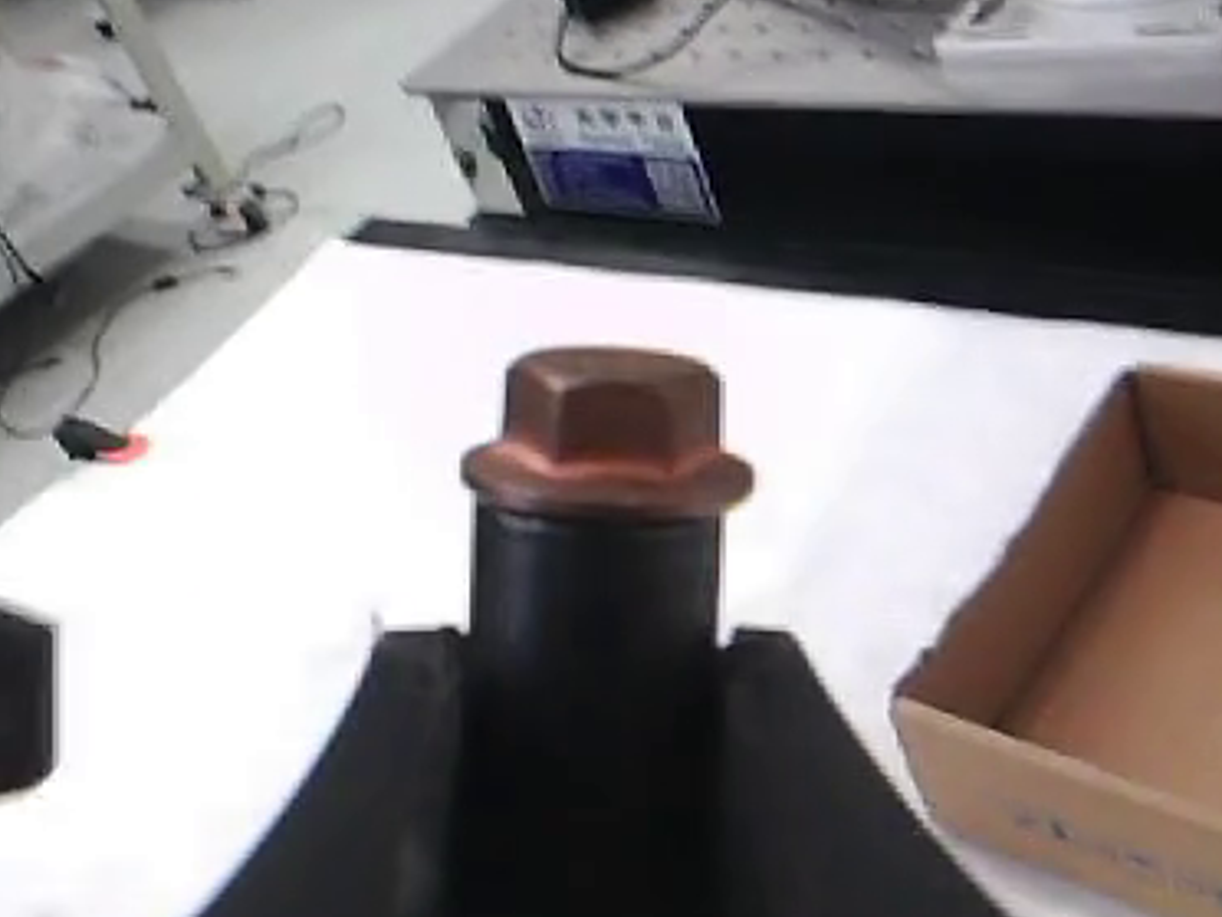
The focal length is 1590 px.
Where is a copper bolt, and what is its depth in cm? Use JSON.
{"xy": [609, 428], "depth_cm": 10.6}
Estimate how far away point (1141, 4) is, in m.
0.650
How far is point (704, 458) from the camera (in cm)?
10.7
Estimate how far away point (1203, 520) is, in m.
0.501
